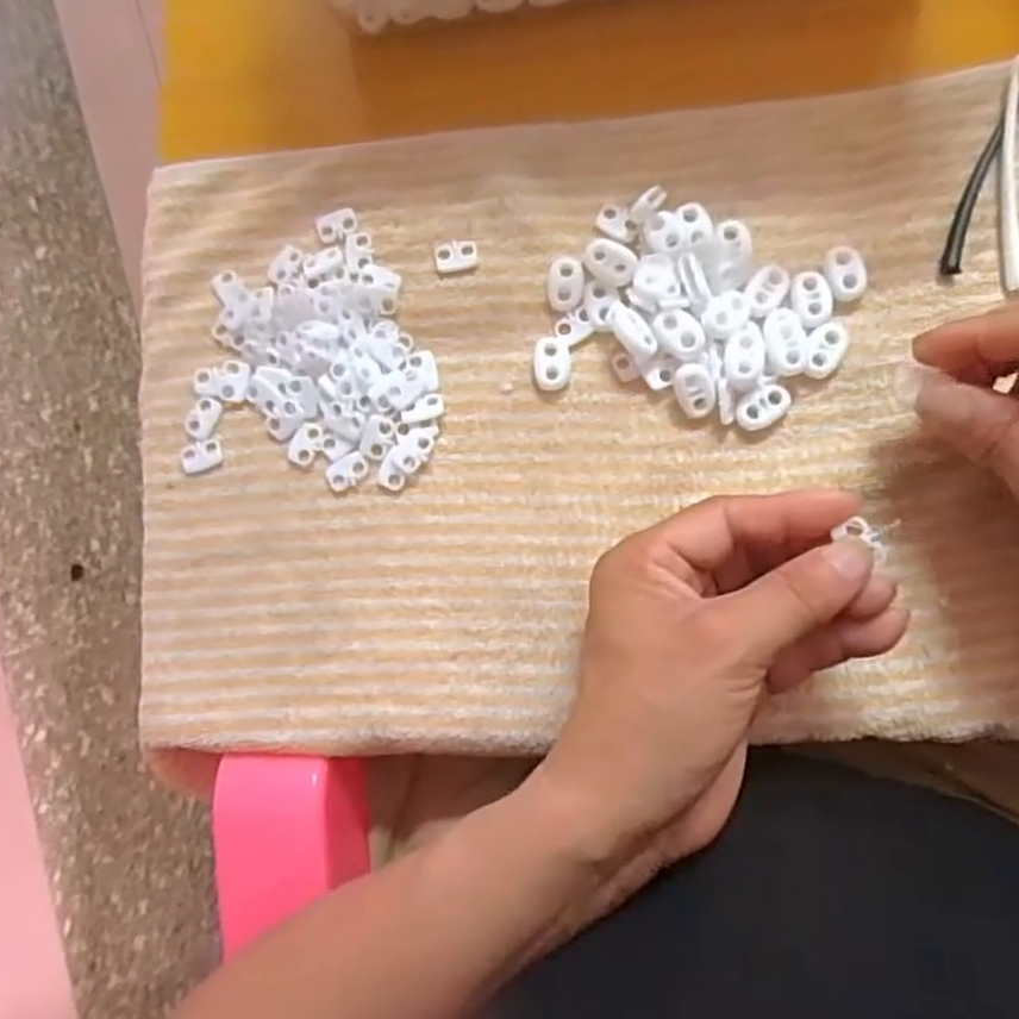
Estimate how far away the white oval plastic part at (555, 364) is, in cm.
33.8
